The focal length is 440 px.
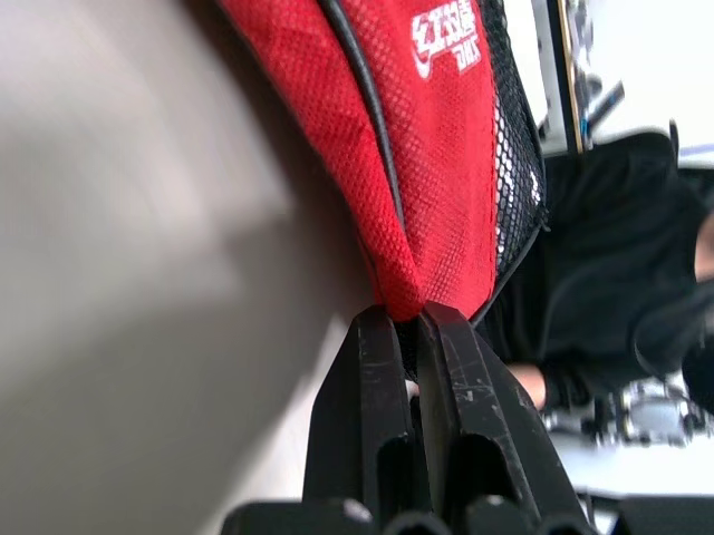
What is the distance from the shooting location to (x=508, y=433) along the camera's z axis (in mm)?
61

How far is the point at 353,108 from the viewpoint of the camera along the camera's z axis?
75 millimetres

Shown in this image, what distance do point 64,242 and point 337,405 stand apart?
1.97 inches

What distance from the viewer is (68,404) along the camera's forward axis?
7.1 cm

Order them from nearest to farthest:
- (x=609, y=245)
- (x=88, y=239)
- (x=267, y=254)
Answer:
1. (x=88, y=239)
2. (x=267, y=254)
3. (x=609, y=245)

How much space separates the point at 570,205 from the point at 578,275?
5.71 inches

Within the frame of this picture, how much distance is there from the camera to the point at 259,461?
9.5cm

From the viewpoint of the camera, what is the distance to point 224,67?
8.8 centimetres

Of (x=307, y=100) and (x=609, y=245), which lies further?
(x=609, y=245)

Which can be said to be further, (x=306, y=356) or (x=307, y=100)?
(x=306, y=356)

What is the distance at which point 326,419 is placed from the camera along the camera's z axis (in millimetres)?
64

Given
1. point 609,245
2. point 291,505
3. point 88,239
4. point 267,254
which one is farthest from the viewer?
point 609,245

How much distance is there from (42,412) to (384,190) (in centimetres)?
6.8

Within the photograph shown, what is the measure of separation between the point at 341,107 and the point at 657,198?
983 millimetres

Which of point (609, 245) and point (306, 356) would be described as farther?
point (609, 245)

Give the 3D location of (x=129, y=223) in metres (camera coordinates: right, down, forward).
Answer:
(-0.039, -0.008, 0.076)

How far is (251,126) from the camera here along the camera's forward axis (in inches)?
3.69

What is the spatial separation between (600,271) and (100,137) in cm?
94.2

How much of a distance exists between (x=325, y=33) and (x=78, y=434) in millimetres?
78

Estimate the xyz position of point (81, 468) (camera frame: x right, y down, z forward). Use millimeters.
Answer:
(-47, 34, 74)

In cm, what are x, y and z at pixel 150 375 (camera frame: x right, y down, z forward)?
(-3.7, 1.9, 7.9)

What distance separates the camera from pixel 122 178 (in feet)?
0.246

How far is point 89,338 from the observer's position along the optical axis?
0.072 m
